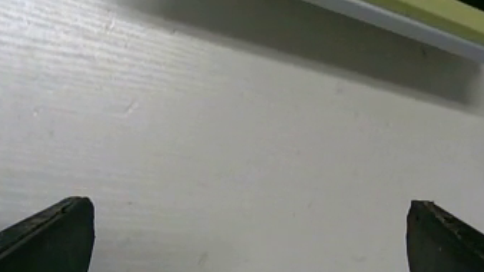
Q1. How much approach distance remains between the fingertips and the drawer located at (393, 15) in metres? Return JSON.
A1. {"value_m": 0.118}

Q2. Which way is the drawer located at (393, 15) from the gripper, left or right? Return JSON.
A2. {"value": "right"}

